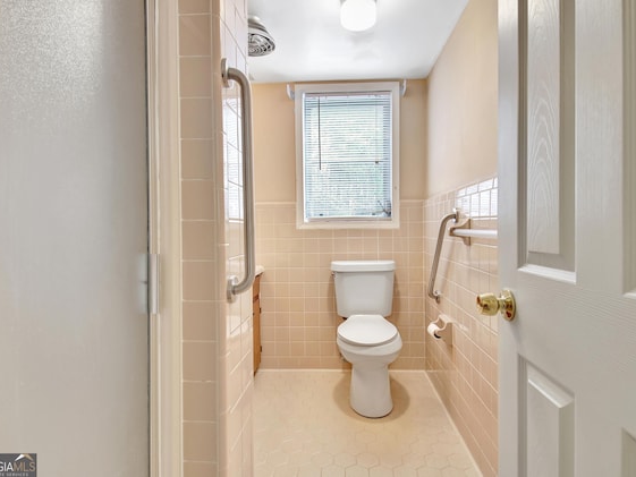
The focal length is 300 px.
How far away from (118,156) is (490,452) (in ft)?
5.47

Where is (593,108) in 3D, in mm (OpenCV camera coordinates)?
(401, -189, 422)

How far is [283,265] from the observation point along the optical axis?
2345 millimetres

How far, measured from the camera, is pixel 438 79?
1.98 meters

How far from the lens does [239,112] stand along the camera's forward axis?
3.07 ft

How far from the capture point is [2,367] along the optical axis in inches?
16.7

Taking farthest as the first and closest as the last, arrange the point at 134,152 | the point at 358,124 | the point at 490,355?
the point at 358,124 > the point at 490,355 > the point at 134,152

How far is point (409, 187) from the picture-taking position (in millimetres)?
2314

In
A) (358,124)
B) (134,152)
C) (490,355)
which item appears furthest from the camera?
(358,124)

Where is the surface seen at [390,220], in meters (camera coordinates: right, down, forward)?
(0.57, -0.14, 2.32)

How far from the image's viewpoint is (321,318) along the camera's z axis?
2321mm

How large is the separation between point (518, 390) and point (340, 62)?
2.12m

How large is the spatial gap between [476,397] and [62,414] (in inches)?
58.8

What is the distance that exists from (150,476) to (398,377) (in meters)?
1.80

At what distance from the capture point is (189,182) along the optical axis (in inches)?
30.4

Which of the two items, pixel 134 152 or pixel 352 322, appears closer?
pixel 134 152

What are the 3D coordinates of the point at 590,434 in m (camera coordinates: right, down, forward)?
(0.41, 0.29, 0.44)

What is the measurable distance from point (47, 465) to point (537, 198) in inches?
37.8

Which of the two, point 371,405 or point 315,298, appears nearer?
point 371,405

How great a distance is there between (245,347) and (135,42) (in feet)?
2.83

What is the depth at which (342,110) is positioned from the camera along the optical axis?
2.35m

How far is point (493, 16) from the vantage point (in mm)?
1207

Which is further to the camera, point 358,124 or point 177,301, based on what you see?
point 358,124
